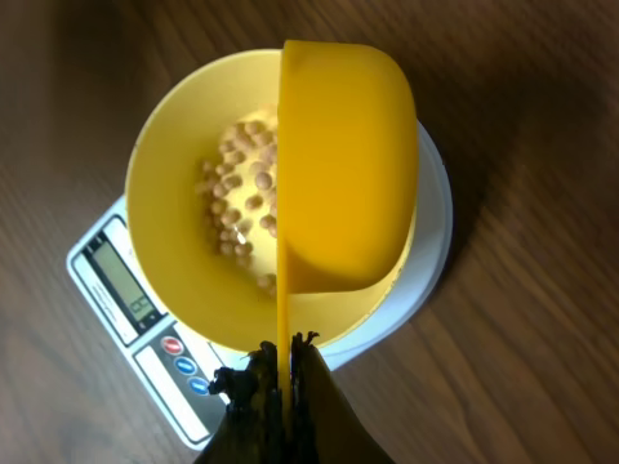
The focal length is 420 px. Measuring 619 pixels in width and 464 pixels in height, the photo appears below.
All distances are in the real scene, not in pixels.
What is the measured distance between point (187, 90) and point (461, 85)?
0.14m

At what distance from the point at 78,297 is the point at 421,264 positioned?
0.23m

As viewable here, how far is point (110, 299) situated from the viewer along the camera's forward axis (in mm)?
254

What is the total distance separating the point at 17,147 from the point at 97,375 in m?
0.17

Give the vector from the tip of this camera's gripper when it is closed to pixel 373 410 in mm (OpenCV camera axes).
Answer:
(45, 68, 150)

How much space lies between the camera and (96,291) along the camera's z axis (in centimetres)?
25.6

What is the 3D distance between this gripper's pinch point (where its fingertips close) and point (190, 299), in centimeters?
9.8

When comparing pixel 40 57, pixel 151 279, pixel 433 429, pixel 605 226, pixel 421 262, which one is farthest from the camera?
pixel 40 57

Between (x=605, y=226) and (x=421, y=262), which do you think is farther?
(x=605, y=226)

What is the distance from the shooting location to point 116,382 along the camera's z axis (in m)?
0.28

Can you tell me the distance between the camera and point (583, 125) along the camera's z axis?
0.703 feet

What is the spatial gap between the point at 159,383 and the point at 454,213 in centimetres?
20.0

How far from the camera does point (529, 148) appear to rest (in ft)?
0.72

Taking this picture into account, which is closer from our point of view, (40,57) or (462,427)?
(462,427)

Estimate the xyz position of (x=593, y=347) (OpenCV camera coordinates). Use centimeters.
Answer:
(14.2, 5.8, 22.1)

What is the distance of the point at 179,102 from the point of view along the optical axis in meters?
0.17

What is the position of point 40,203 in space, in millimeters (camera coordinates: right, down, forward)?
(-189, -20, 277)

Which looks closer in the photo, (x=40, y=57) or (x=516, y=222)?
(x=516, y=222)

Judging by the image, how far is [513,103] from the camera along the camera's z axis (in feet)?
0.72

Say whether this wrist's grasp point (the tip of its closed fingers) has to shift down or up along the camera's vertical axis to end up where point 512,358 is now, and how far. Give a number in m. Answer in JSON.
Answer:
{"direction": "down", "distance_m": 0.032}

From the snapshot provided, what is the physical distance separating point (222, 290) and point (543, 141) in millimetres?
175

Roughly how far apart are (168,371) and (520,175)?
0.741ft

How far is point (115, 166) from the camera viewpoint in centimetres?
26.4

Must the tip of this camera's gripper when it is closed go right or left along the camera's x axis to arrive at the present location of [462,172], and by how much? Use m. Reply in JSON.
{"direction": "right", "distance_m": 0.088}

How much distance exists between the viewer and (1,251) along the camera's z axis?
28.6cm

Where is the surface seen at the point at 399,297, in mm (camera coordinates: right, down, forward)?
(41, 30, 199)

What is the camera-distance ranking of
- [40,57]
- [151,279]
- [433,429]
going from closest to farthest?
[151,279]
[433,429]
[40,57]
